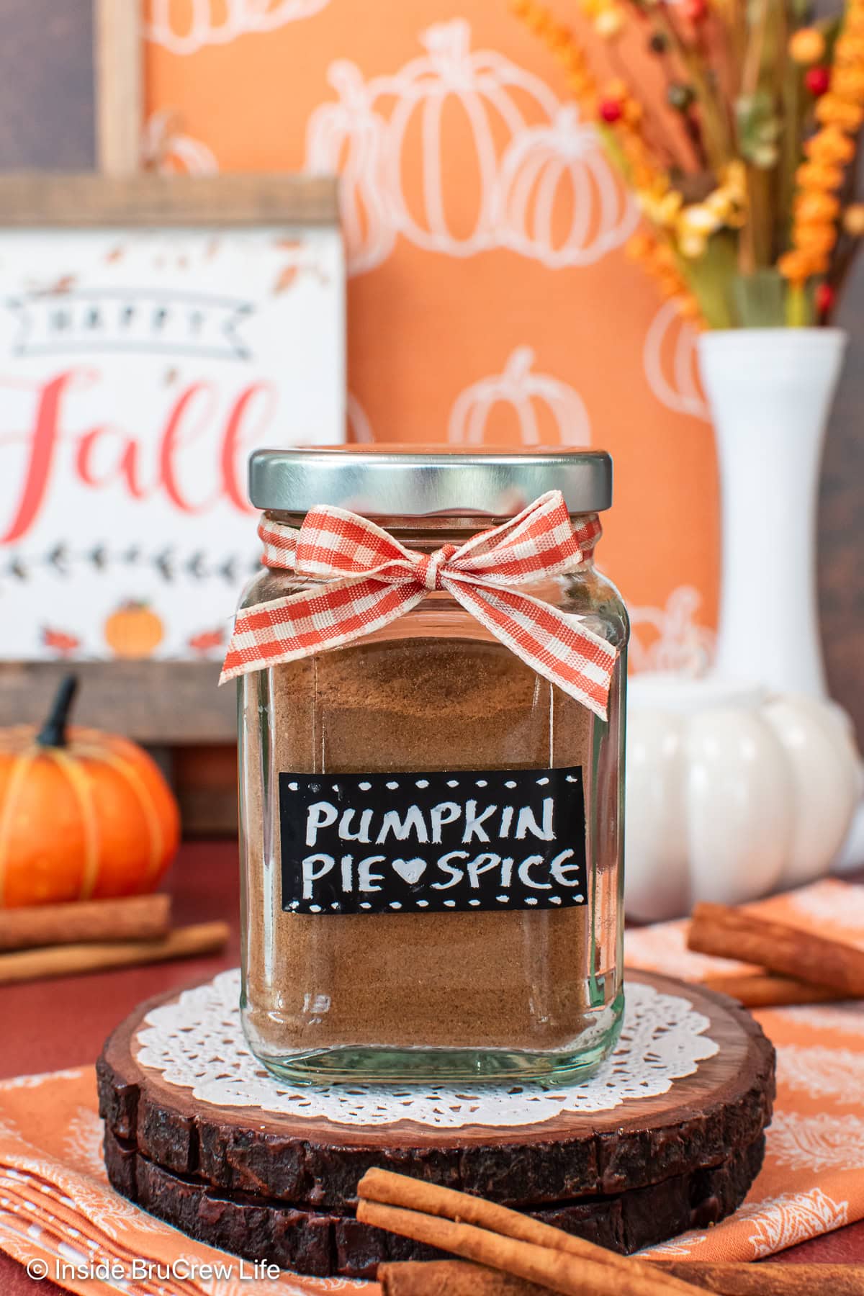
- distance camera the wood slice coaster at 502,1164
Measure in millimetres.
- The wood slice coaster at 502,1164 appears at a camera distance of 365 mm.
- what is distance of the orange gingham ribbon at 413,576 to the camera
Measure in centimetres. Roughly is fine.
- The orange gingham ribbon at 413,576 appears at a camera distance of 37 cm.
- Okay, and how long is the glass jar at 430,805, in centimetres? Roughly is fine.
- Tip to tip, the glass jar at 430,805 measures about 11 cm.
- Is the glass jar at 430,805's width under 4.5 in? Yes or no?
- Yes.
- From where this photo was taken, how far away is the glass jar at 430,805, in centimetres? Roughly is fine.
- Along the camera's viewing axis, the glass jar at 430,805 is 38 cm out.
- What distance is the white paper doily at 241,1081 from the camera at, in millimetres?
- From the lens, the white paper doily at 241,1081 is about 393 mm away.
